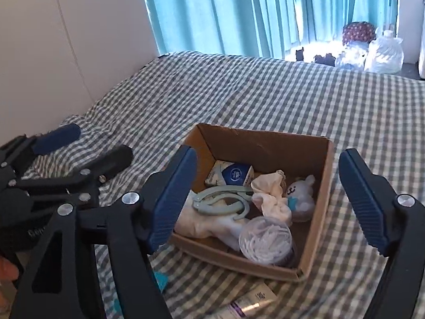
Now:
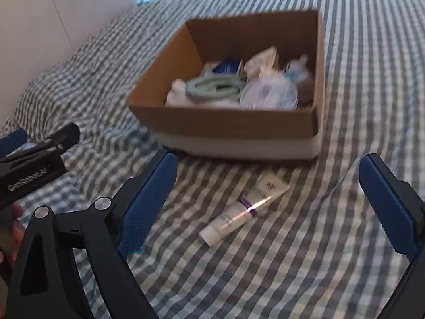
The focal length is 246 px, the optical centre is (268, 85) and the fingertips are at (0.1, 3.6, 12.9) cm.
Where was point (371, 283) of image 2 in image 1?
out of view
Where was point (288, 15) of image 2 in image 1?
[299, 139]
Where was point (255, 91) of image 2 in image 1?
[255, 224]
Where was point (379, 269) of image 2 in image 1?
out of view
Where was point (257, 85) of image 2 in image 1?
[257, 220]
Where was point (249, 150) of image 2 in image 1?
[244, 268]
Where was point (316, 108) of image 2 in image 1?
[301, 268]
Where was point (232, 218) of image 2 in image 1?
[224, 318]
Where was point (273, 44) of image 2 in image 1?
[280, 166]
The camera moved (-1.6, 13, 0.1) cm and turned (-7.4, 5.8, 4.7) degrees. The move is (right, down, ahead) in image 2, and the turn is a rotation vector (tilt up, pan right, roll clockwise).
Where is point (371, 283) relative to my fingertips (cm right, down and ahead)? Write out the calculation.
In image 1: out of view, so can't triangulate
Depth ≈ 14.4 cm
Right of the camera ≈ 8.8 cm
Down from the camera ≈ 16.9 cm
Offset = (right, down, depth) - fingertips = (8.8, 16.9, 14.4) - (0.1, 3.6, 12.9) = (8.7, 13.3, 1.5) cm
Between the fingers? no
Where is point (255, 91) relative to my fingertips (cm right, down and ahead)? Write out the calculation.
In image 1: (255, 224)
Lens distortion: too large to triangulate
Depth ≈ 25.9 cm
Right of the camera = (x - centre x) · depth / focal length = (255 - 268) · 25.9 / 246 = -1.4 cm
Down from the camera = (y - centre y) · depth / focal length = (91 - 85) · 25.9 / 246 = 0.6 cm
Offset = (right, down, depth) - fingertips = (-1.4, 0.6, 25.9) - (0.1, 3.6, 12.9) = (-1.5, -3.0, 13.0) cm
Between the fingers? no
